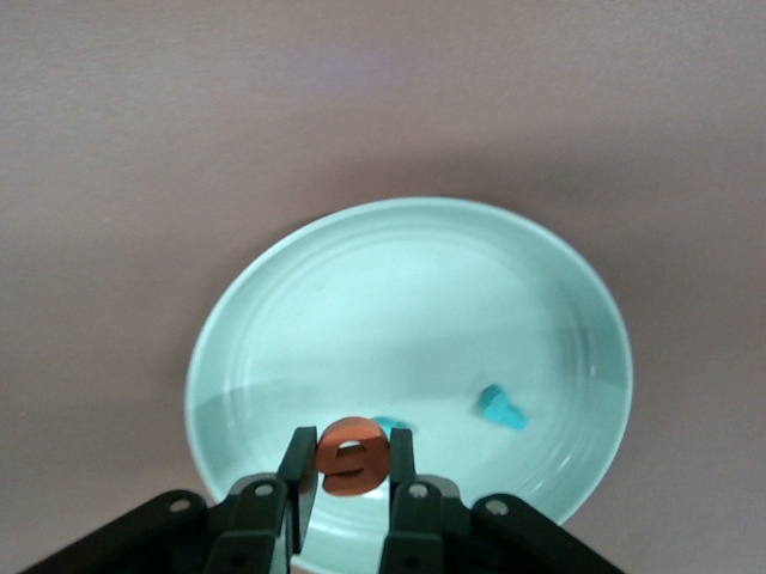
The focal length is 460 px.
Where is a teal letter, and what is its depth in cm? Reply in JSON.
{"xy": [503, 409], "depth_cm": 23.0}
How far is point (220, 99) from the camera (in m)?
0.184
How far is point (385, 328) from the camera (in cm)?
21.6
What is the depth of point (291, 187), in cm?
19.6
